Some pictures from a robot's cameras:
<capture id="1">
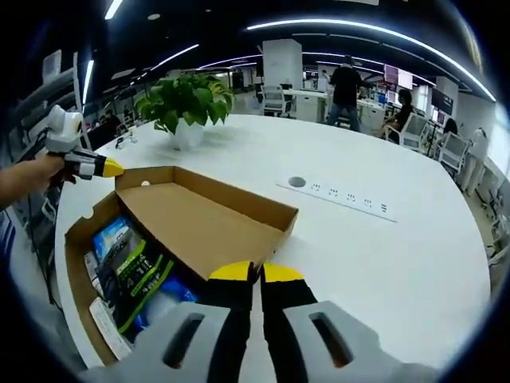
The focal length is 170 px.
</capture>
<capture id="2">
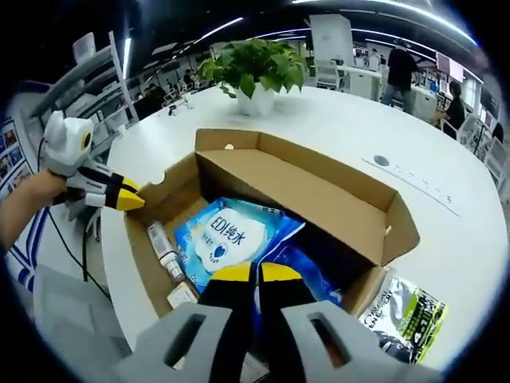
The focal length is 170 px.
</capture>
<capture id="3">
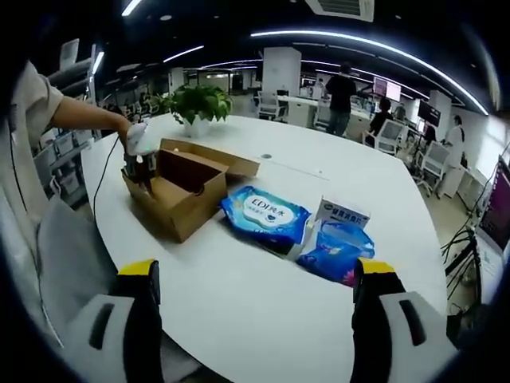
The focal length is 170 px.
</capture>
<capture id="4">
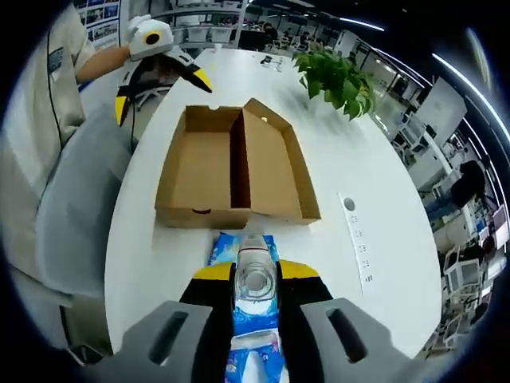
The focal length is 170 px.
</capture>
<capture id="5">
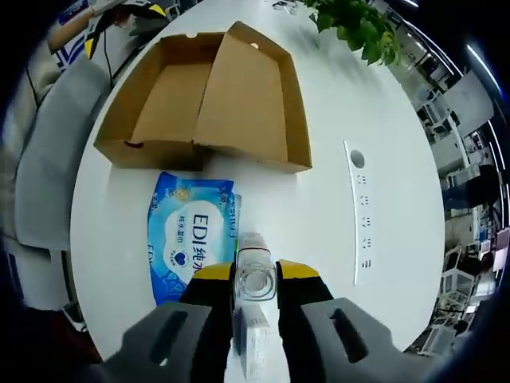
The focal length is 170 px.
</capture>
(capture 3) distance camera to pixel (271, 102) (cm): 312.2
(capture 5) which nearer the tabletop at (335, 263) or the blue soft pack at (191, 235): blue soft pack
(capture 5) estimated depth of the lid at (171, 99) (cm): 26.8
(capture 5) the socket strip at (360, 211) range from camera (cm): 27.0
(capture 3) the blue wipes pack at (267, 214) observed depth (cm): 33.2
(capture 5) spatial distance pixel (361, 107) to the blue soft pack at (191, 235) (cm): 49.3
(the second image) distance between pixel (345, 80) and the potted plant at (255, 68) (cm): 294.2
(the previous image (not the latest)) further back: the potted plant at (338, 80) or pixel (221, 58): pixel (221, 58)
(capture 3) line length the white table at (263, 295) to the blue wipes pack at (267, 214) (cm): 15.9
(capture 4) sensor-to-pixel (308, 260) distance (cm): 31.2
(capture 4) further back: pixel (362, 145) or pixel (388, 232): pixel (362, 145)
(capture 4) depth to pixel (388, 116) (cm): 305.2
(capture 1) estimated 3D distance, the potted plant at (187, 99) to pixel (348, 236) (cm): 57.6
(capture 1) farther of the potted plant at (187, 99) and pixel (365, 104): pixel (365, 104)
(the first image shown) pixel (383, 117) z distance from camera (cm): 189.1
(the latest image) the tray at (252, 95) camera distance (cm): 23.6
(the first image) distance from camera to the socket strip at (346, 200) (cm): 31.8
